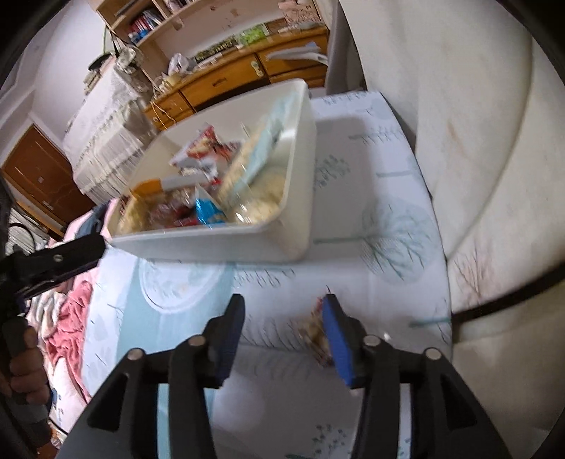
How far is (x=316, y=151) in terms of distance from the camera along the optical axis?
28.6 centimetres

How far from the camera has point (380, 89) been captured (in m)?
0.304

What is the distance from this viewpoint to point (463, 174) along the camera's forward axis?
0.333 feet

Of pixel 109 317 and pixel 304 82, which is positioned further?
pixel 109 317

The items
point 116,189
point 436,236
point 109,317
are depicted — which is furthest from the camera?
point 116,189

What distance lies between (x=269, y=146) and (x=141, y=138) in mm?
1461

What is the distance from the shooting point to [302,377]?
0.547 ft

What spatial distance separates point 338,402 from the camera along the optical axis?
0.476 feet

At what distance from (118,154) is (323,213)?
1.751 meters

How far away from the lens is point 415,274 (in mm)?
171

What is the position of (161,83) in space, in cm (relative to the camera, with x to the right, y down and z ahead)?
(-84.7, -110.9, 100.6)

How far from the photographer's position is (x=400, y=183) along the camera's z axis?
216 millimetres

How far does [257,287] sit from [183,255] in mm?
103

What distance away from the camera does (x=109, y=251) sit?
40.1cm

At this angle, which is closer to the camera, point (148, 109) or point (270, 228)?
point (270, 228)

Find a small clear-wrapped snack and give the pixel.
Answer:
[314, 335]

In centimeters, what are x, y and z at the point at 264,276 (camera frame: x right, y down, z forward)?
(-2.0, 3.6, 22.7)

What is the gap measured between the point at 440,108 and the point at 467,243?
111 mm
